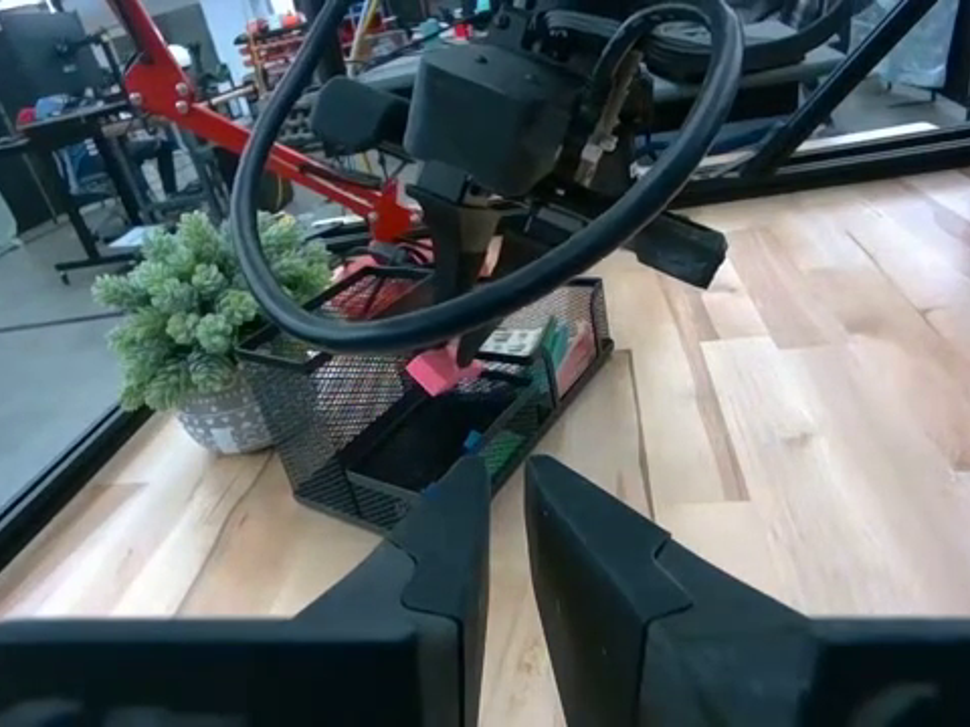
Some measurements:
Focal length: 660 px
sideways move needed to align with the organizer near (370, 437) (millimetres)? left: 52 millimetres
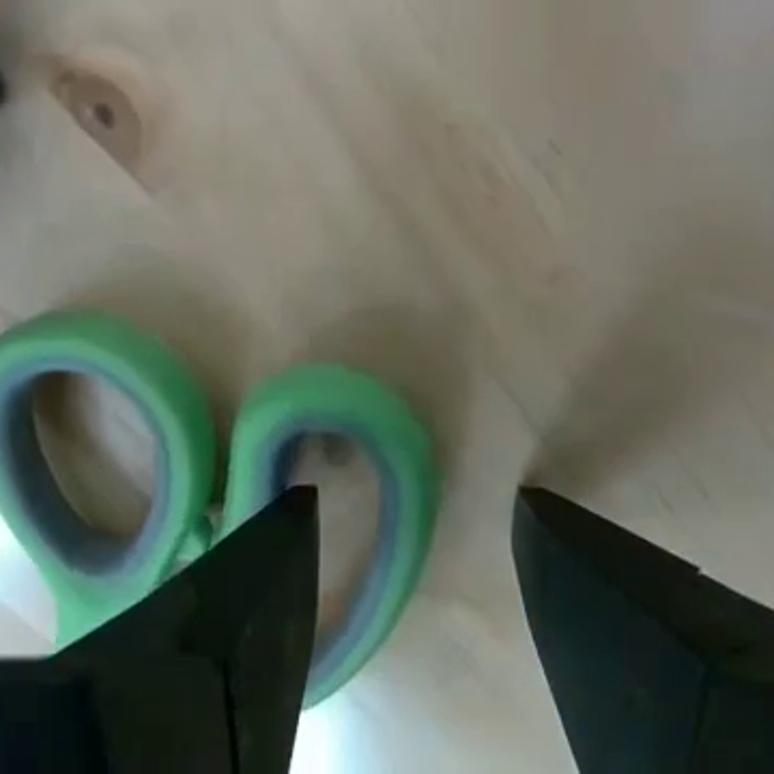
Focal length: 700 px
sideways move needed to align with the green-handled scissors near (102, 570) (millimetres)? left: 50 millimetres
